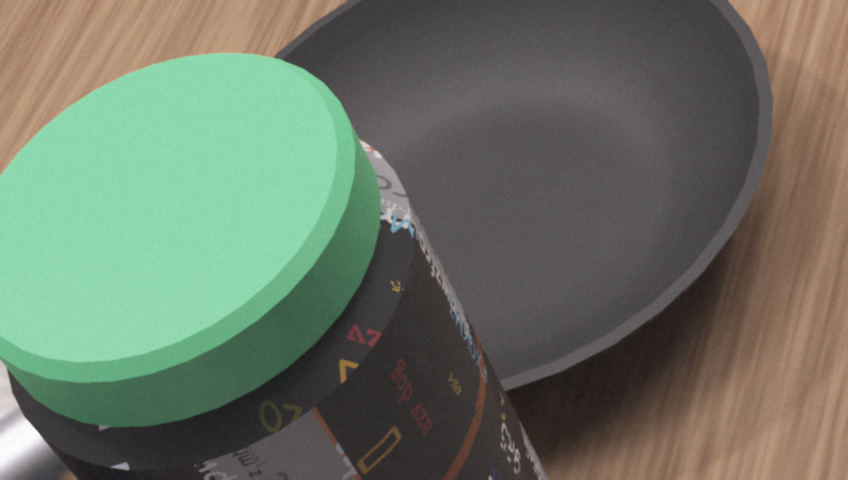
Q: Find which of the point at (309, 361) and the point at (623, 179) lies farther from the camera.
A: point at (623, 179)
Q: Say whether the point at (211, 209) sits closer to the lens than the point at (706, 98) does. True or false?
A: true
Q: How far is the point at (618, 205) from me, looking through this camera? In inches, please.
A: 16
